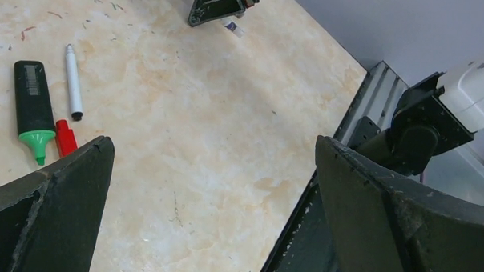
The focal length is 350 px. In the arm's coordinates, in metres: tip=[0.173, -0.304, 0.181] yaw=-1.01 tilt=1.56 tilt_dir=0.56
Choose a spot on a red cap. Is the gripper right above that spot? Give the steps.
Red cap: pixel (65, 138)
Going straight down, the gripper lands at: (113, 249)
Error right in the image ≈ -0.058 m
Error up in the image ≈ 0.075 m
Image right, in the arm's axes = (cos(yaw), sin(yaw)) = (cos(-1.01), sin(-1.01)) = (0.532, -0.847)
Image up, in the arm's axes = (-sin(yaw), cos(yaw)) = (0.847, 0.532)
Move = error right × image right + error up × image up = -0.058 × (0.532, -0.847) + 0.075 × (0.847, 0.532) = (0.033, 0.089) m
Goal = tip + move = (0.173, -0.304) + (0.033, 0.089) = (0.206, -0.215) m
Length of the move = √(0.033² + 0.089²) = 0.095 m
Lined up (within 0.02 m)? 0.095 ≥ 0.02, so no
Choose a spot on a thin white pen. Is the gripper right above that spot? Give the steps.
Thin white pen: pixel (73, 78)
Going straight down, the gripper lands at: (113, 249)
Error right in the image ≈ -0.067 m
Error up in the image ≈ 0.139 m
Image right, in the arm's axes = (cos(yaw), sin(yaw)) = (cos(-1.01), sin(-1.01)) = (0.532, -0.847)
Image up, in the arm's axes = (-sin(yaw), cos(yaw)) = (0.847, 0.532)
Move = error right × image right + error up × image up = -0.067 × (0.532, -0.847) + 0.139 × (0.847, 0.532) = (0.082, 0.131) m
Goal = tip + move = (0.173, -0.304) + (0.082, 0.131) = (0.255, -0.173) m
Length of the move = √(0.082² + 0.131²) = 0.155 m
Lined up (within 0.02 m)? 0.155 ≥ 0.02, so no
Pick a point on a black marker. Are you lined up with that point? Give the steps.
Black marker: pixel (33, 104)
Going straight down, the gripper lands at: (113, 249)
Error right in the image ≈ -0.090 m
Error up in the image ≈ 0.095 m
Image right, in the arm's axes = (cos(yaw), sin(yaw)) = (cos(-1.01), sin(-1.01)) = (0.532, -0.847)
Image up, in the arm's axes = (-sin(yaw), cos(yaw)) = (0.847, 0.532)
Move = error right × image right + error up × image up = -0.090 × (0.532, -0.847) + 0.095 × (0.847, 0.532) = (0.033, 0.127) m
Goal = tip + move = (0.173, -0.304) + (0.033, 0.127) = (0.206, -0.177) m
Length of the move = √(0.033² + 0.127²) = 0.131 m
Lined up (within 0.02 m)? 0.131 ≥ 0.02, so no
